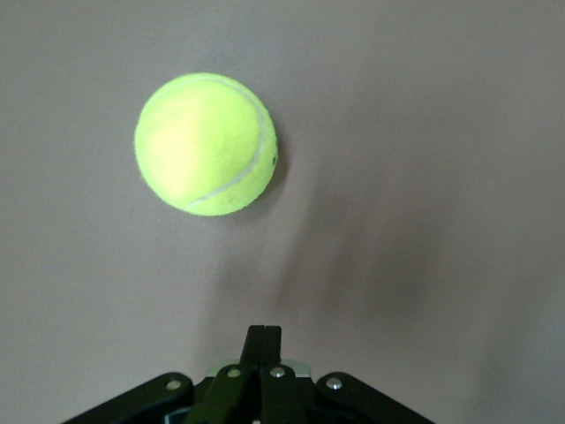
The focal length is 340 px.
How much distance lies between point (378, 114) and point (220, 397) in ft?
0.524

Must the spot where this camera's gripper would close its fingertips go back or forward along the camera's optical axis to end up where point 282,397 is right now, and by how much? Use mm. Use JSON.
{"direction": "back", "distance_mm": 65}

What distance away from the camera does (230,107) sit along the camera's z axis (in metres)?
0.143

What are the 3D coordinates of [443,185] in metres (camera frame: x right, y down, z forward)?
(0.092, -0.017, 0.198)

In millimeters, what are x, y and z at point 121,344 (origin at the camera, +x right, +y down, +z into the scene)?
(-98, 77, 203)

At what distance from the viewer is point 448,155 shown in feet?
0.641

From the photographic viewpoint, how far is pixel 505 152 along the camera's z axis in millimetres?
196

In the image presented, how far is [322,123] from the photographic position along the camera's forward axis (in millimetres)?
191

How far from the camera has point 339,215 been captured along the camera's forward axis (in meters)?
0.198

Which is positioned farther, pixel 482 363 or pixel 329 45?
pixel 482 363

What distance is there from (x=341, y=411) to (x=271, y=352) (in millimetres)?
42

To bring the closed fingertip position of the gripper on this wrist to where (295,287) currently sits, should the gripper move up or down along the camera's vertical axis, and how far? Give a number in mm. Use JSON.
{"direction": "up", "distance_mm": 20}

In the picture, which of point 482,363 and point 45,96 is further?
point 482,363

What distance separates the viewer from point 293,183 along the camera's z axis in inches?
7.66

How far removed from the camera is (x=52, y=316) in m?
0.199

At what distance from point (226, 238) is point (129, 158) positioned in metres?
0.070

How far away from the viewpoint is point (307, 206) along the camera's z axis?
0.644 ft

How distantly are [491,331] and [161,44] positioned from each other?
0.255 metres

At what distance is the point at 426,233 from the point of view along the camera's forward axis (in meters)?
0.201

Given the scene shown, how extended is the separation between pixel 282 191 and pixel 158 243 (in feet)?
0.253

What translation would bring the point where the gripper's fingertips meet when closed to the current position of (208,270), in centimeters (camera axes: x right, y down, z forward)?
(-3.4, -3.0, 3.5)

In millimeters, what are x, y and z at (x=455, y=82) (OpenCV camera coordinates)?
(96, -75, 190)

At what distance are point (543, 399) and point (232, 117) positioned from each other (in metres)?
0.255

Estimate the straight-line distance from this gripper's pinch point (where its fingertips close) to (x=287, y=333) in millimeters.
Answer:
44
